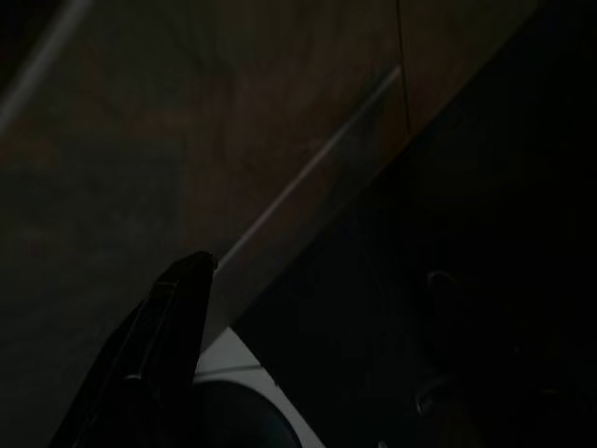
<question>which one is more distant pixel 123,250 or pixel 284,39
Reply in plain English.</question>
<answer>Farther: pixel 123,250</answer>
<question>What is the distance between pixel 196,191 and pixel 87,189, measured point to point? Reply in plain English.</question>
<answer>Roughly 7.2 cm in a straight line.</answer>
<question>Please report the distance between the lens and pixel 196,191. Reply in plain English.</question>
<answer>About 22.7 cm.</answer>
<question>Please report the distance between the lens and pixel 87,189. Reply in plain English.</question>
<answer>The camera is 16.2 cm from pixel 87,189.</answer>
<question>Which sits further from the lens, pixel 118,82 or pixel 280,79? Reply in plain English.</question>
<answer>The farther one is pixel 280,79.</answer>
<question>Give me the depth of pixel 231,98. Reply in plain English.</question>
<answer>Around 18.7 cm.</answer>
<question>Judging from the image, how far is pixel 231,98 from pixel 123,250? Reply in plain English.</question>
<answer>About 10.7 cm, straight-line.</answer>
